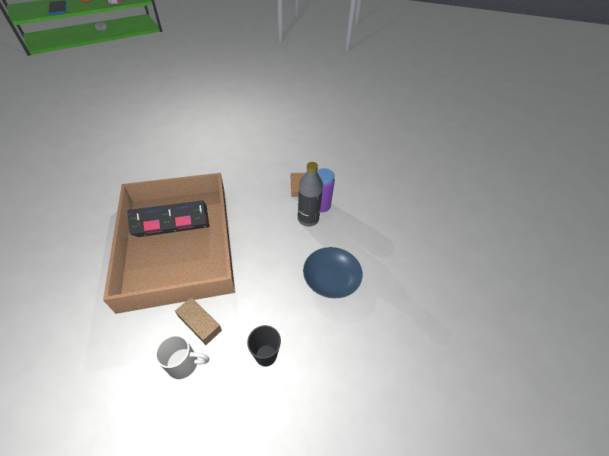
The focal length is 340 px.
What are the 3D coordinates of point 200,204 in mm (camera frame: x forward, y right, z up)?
(967, -299, 67)

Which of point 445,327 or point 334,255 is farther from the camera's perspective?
point 334,255

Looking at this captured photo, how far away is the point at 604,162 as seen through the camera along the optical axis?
4.334ft

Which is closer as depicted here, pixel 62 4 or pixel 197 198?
pixel 197 198

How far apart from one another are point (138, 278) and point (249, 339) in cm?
39.0

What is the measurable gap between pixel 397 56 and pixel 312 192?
1318 millimetres

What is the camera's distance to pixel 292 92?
1554mm

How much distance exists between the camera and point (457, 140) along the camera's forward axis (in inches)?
54.06

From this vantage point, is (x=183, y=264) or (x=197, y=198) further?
(x=197, y=198)

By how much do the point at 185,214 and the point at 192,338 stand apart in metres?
0.344

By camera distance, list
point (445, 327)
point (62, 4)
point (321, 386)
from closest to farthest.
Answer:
point (321, 386) → point (445, 327) → point (62, 4)

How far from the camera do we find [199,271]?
0.933m

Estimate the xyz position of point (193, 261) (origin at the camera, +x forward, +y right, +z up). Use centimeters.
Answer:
(95.3, -31.4, -9.6)

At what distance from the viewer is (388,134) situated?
1.377 m

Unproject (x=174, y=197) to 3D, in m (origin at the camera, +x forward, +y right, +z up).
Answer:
(1.104, -0.427, 0.099)

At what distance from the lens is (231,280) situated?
850 mm

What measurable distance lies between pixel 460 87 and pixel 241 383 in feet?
5.407

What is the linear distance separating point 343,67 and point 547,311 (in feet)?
4.640

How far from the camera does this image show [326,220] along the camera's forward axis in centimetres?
107.3

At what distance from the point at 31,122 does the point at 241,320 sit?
1.226 meters

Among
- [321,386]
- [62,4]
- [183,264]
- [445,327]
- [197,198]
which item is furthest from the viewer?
[62,4]

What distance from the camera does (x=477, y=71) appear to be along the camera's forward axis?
5.767 ft

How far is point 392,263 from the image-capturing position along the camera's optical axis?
3.218 ft
